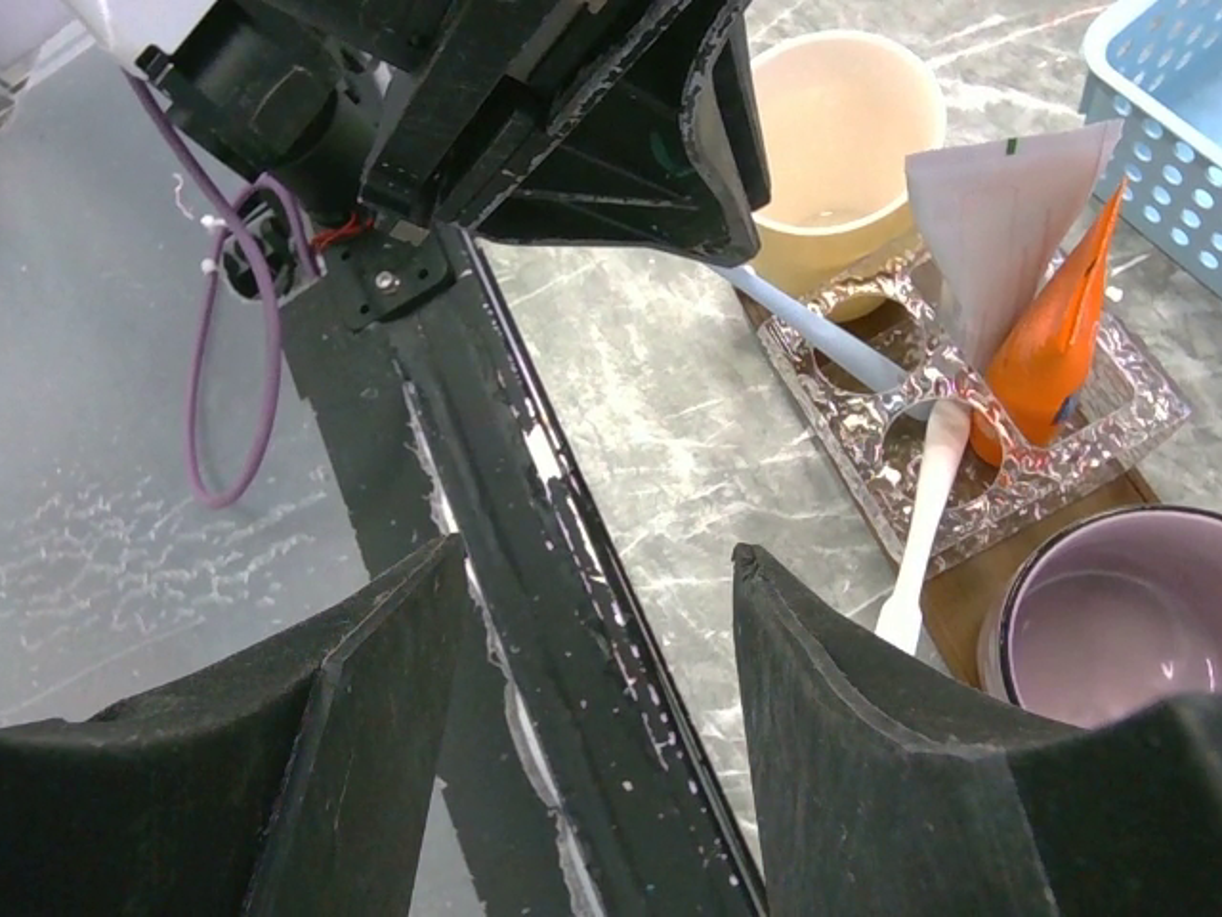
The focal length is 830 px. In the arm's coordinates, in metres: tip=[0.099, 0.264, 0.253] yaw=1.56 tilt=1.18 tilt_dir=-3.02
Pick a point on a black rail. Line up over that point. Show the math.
Black rail: pixel (566, 631)
Where the gripper would land: (781, 646)
Gap right in the picture ≈ -0.103 m
Gap up in the picture ≈ 0.009 m
Picture right, in the arm's axes = (cos(yaw), sin(yaw)) = (cos(1.56), sin(1.56)) = (0.011, 1.000)
Picture up, in the arm's axes = (-sin(yaw), cos(yaw)) = (-1.000, 0.011)
Move = gap right × picture right + gap up × picture up = -0.103 × (0.011, 1.000) + 0.009 × (-1.000, 0.011) = (-0.010, -0.103) m
Goal = tip + move = (0.099, 0.264) + (-0.010, -0.103) = (0.089, 0.161) m
Distance to move = √((-0.010)² + (-0.103)²) = 0.103 m
Lined up already (within 0.02 m)? 0.103 ≥ 0.02, so no
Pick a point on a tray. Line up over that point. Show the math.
Tray: pixel (959, 616)
Where the gripper would land: (781, 646)
Gap right in the picture ≈ 0.074 m
Gap up in the picture ≈ 0.008 m
Picture right, in the arm's axes = (cos(yaw), sin(yaw)) = (cos(1.56), sin(1.56)) = (0.011, 1.000)
Picture up, in the arm's axes = (-sin(yaw), cos(yaw)) = (-1.000, 0.011)
Move = gap right × picture right + gap up × picture up = 0.074 × (0.011, 1.000) + 0.008 × (-1.000, 0.011) = (-0.007, 0.074) m
Goal = tip + move = (0.099, 0.264) + (-0.007, 0.074) = (0.092, 0.338) m
Distance to move = √((-0.007)² + 0.074²) = 0.074 m
Lined up already (within 0.02 m)? 0.074 ≥ 0.02, so no
